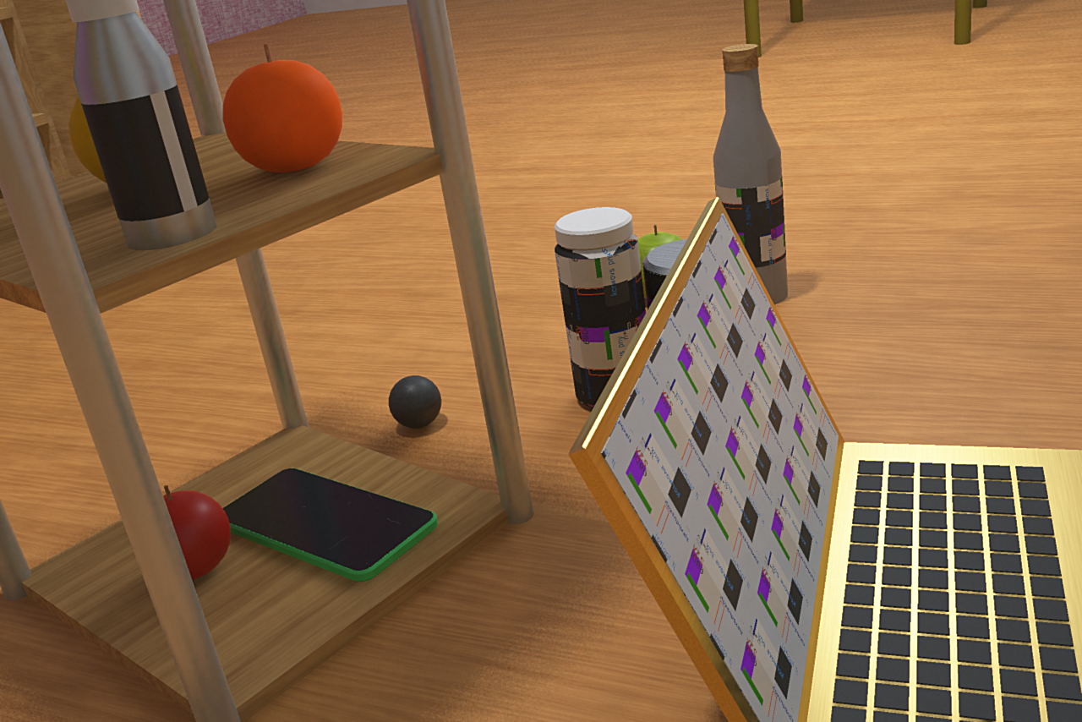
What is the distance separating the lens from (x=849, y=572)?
60.2 cm

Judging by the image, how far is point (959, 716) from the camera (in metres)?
0.497

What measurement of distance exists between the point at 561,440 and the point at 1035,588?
354 mm

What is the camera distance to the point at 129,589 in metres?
0.695

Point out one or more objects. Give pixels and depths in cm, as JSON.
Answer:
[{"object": "bottle", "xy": [139, 127], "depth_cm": 49.6}]

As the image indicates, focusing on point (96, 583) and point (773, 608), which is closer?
point (773, 608)

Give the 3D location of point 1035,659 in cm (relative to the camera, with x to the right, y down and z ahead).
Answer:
(24.3, 14.6, 52.4)

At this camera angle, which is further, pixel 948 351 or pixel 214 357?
pixel 214 357

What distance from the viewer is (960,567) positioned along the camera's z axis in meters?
0.592

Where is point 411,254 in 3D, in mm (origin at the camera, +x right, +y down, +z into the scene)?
(-155, -127, 1276)

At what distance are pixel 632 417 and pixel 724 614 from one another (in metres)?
0.097

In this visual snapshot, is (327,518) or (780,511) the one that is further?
(327,518)

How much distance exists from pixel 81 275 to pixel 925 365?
0.629 metres

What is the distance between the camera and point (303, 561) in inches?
27.35

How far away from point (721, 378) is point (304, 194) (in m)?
0.245

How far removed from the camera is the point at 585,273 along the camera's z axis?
792 mm

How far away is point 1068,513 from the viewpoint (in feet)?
2.047

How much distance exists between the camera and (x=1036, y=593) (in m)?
0.565
